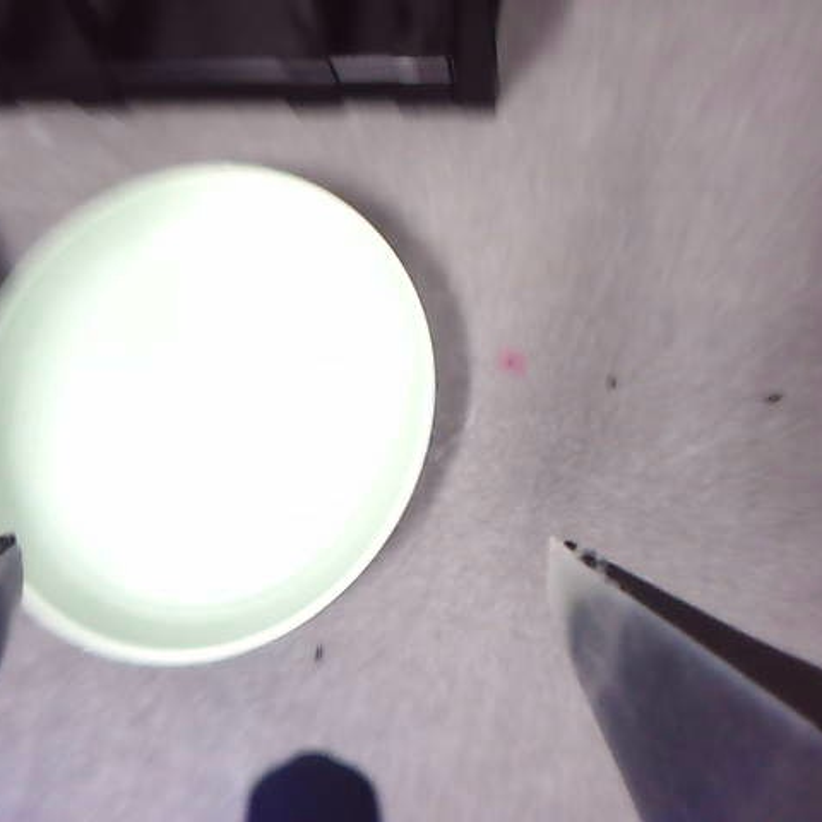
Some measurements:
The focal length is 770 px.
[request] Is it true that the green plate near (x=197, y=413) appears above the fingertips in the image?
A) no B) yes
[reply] B)
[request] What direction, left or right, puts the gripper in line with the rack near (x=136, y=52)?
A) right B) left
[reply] B)
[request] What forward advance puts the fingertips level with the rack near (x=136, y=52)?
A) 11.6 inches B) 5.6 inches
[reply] A)
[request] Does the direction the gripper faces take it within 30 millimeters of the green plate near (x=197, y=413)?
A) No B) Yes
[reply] A)
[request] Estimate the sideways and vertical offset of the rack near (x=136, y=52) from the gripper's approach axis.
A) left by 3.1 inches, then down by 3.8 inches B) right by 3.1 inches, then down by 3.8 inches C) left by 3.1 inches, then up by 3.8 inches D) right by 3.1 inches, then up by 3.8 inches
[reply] C)
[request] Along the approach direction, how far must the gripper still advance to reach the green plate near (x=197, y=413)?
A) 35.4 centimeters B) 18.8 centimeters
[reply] B)
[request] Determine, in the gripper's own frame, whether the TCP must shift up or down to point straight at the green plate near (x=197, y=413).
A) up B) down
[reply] B)
